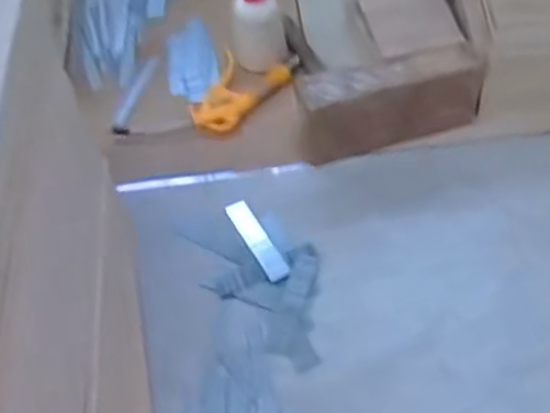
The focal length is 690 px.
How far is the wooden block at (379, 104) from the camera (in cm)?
78.2
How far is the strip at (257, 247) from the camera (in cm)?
73.6
